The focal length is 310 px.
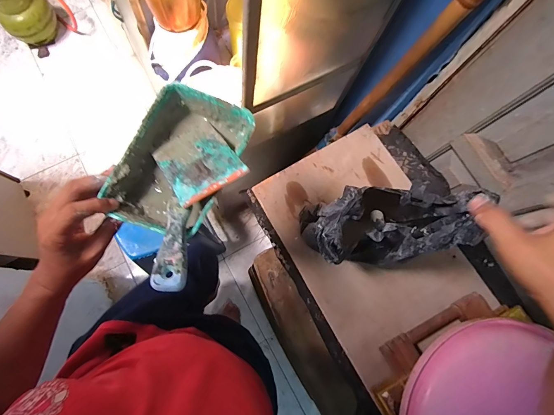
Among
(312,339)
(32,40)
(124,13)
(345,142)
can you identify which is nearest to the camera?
(345,142)

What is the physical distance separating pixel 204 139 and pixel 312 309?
0.444 m

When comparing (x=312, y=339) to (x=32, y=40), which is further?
(x=32, y=40)

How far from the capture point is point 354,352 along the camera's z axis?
0.627 m

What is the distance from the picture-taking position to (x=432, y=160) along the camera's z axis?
750 mm

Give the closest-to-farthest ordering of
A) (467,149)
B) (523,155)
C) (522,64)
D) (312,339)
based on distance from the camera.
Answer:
(522,64) < (523,155) < (467,149) < (312,339)

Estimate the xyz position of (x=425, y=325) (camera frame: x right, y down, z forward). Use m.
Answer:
(0.278, 0.224, 0.622)

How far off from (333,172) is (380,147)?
4.90 inches

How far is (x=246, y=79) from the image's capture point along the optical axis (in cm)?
53.6

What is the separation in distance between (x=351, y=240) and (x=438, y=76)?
0.381 meters

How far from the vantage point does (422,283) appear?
2.234 ft

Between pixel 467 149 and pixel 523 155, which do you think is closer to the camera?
pixel 523 155

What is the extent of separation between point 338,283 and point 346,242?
0.177 m

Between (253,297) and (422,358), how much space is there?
0.886m

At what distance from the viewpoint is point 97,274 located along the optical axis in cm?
132.3

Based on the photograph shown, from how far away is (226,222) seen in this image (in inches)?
56.55

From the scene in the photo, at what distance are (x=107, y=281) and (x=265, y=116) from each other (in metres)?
1.098

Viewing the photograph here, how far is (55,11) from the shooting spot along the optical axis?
1.472 m

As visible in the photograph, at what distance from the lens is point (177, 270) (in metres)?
0.273

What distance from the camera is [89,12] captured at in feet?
5.224

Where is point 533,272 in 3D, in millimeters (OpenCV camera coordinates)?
(206, 53, 273)

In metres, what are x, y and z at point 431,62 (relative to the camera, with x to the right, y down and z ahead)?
(0.280, -0.267, 0.604)

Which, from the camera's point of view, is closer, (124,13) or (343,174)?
(343,174)
